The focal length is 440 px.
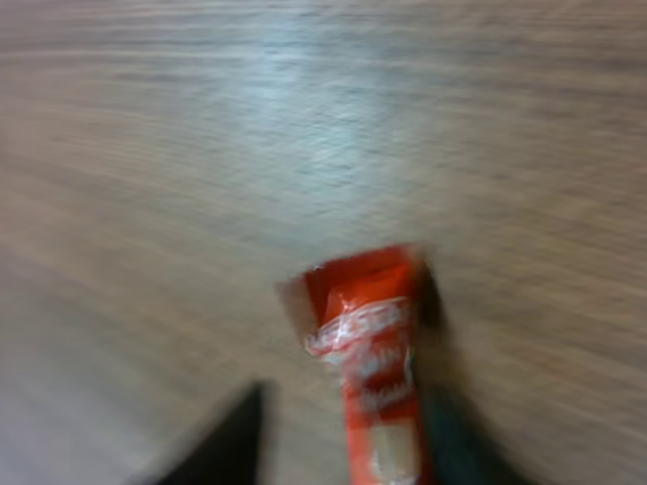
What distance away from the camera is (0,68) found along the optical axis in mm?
218

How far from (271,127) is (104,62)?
0.291 ft

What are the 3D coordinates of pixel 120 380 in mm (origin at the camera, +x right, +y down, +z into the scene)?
(-87, 60, 192)

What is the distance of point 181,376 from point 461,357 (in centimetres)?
11.0

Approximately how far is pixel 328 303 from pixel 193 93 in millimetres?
92

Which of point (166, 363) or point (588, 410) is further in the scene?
point (166, 363)

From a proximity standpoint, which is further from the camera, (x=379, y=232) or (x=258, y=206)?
(x=258, y=206)

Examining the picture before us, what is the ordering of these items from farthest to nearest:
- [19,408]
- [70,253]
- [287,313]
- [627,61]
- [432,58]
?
[19,408] → [70,253] → [287,313] → [432,58] → [627,61]

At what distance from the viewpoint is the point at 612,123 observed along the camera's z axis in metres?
0.089

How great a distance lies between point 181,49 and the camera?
153mm

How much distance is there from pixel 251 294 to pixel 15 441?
0.205 m

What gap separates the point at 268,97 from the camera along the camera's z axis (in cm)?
13.5

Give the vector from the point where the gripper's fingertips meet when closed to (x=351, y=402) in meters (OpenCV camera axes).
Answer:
(0.002, 0.002, 0.007)

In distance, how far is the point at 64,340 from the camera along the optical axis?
0.214 meters

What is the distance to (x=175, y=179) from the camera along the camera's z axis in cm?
16.1

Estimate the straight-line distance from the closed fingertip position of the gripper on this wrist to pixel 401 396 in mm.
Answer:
14

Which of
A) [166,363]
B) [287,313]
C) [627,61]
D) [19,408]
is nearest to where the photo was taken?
[627,61]

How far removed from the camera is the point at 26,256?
0.224 m

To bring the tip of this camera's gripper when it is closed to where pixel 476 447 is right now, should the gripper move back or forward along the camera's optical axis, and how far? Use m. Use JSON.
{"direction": "back", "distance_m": 0.031}

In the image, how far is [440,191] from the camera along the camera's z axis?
110 millimetres

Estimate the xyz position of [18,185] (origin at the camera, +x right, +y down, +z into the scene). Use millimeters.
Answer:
(-149, -28, 220)

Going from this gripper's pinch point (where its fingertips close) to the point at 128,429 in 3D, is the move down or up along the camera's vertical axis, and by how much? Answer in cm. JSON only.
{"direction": "down", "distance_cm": 4.6}

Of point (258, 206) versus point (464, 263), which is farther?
point (258, 206)

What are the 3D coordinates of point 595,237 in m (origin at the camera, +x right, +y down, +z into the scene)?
(0.060, -0.001, 0.093)

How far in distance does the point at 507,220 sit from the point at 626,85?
0.037m

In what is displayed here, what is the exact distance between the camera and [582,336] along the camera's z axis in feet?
0.314
